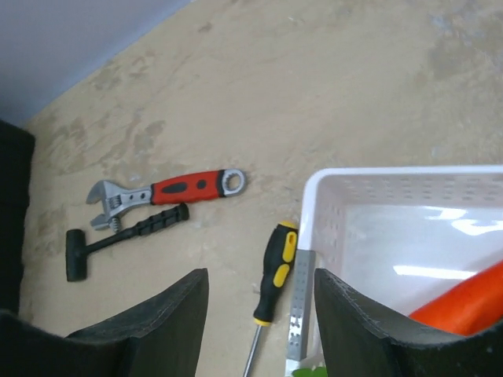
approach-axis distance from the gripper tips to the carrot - 4.4 centimetres.
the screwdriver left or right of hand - Right.
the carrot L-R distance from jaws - Right: 16.1 centimetres.
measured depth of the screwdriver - 32.8 centimetres.
